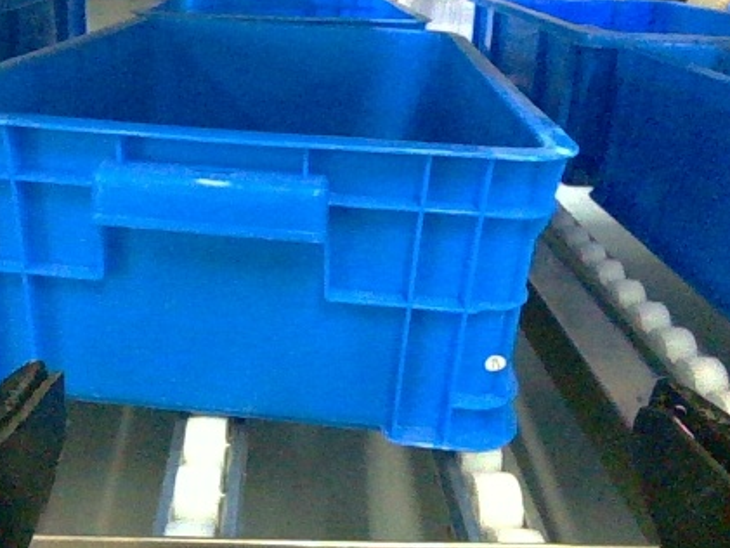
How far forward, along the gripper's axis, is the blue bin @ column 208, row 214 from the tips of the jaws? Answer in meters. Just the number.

0.183

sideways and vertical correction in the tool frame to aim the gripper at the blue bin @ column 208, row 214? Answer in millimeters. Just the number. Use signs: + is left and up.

45, -83

